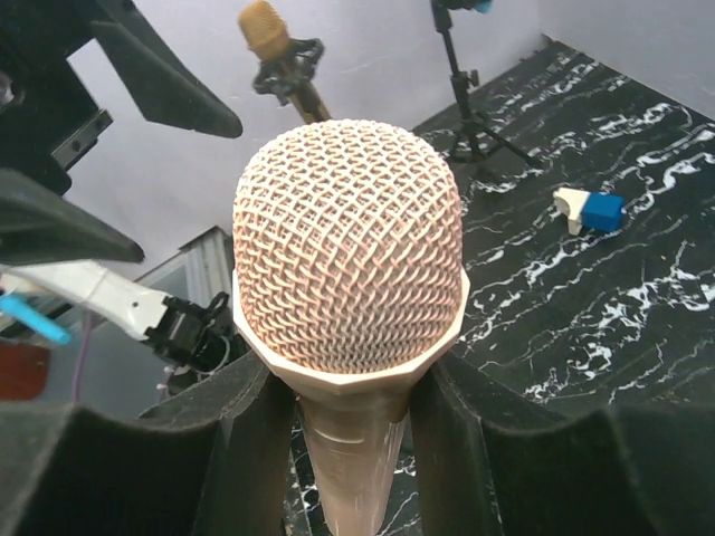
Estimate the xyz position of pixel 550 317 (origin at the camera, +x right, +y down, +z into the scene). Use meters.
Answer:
(0.230, 0.054, 0.522)

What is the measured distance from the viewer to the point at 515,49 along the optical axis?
845mm

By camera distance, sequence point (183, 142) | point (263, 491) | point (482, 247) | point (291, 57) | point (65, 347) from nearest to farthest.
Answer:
point (263, 491) < point (291, 57) < point (482, 247) < point (183, 142) < point (65, 347)

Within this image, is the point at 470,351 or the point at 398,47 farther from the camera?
the point at 398,47

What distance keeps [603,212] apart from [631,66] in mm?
304

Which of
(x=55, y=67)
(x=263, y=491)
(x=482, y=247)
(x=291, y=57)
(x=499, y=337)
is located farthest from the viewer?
(x=482, y=247)

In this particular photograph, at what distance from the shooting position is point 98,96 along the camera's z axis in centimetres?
66.3

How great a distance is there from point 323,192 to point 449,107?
0.820 m

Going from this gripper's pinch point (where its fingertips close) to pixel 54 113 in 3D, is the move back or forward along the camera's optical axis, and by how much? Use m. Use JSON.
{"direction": "forward", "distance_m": 0.089}

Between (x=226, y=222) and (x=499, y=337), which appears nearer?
(x=499, y=337)

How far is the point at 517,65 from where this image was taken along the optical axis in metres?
0.804

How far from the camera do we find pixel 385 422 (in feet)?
0.352

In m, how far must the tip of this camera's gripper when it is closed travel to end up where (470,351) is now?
0.422

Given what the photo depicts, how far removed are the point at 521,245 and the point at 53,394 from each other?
878 millimetres

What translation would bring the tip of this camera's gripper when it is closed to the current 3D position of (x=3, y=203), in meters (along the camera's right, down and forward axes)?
(-0.148, -0.049, 0.034)

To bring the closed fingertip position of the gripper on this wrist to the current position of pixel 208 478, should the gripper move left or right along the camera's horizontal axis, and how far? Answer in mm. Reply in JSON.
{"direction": "left", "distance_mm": 17}

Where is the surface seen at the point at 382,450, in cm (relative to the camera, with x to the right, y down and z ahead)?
(0.7, 5.0, 12.3)

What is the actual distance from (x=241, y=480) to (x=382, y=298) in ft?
0.120

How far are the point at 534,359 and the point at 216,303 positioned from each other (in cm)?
51.2

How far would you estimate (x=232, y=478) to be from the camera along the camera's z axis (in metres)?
0.064

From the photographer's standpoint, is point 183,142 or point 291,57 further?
point 183,142

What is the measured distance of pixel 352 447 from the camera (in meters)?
0.114

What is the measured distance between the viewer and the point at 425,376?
4.17 inches

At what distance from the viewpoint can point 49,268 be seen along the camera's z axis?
51.2cm

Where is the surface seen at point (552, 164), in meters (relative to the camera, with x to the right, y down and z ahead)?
(0.288, -0.160, 0.646)

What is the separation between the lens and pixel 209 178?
0.816 m

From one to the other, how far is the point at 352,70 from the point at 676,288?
59.3 centimetres
